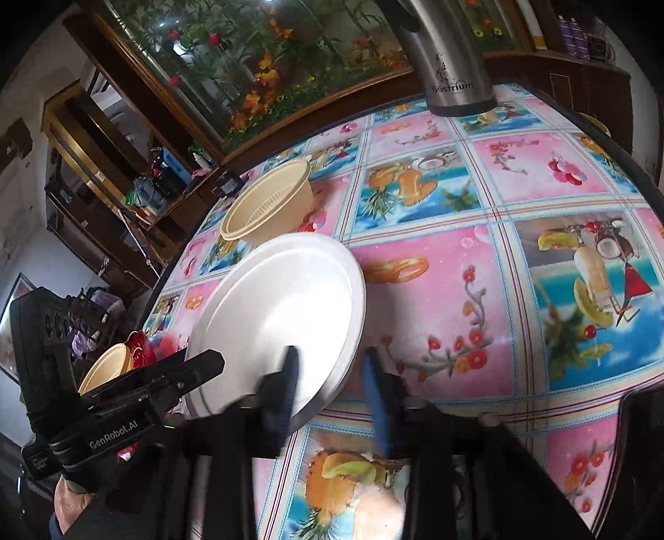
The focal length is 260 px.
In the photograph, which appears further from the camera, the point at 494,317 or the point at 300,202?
the point at 300,202

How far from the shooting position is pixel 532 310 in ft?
0.39

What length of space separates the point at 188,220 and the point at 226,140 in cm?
64.6

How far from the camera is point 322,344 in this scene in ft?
0.53

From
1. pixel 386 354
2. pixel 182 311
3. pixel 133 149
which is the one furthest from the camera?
pixel 133 149

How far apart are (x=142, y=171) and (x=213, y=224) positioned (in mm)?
1956

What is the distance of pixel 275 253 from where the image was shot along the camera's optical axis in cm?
19.1

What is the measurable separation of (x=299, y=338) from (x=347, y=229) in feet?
0.42

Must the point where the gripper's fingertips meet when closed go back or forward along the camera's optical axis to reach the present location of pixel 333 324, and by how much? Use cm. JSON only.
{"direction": "forward", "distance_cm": 3.1}

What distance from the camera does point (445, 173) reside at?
8.95 inches

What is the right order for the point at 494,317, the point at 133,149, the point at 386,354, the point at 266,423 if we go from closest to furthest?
the point at 266,423, the point at 494,317, the point at 386,354, the point at 133,149

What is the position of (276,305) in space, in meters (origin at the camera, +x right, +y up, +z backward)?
(-0.041, -0.014, -0.199)

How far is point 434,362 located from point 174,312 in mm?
394

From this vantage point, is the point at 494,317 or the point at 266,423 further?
the point at 494,317

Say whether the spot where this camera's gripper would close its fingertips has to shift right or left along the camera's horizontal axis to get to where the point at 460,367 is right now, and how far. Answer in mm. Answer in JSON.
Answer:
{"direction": "right", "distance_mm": 75}

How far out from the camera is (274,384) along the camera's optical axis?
0.09 meters

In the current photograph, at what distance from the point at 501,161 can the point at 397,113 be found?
287 mm

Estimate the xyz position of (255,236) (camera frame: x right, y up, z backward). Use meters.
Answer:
(-0.085, 0.060, -0.288)

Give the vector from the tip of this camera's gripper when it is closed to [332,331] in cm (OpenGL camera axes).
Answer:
(0.2, 0.9, -3.0)

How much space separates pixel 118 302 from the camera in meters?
2.49

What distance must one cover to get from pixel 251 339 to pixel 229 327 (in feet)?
0.07

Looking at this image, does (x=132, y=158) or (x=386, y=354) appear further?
(x=132, y=158)

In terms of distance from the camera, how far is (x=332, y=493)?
0.12 metres

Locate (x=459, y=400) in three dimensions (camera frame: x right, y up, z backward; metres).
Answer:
(0.072, -0.062, -0.117)

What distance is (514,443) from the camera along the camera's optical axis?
0.05 metres

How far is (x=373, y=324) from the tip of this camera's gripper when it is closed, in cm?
5.6

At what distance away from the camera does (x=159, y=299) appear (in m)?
0.45
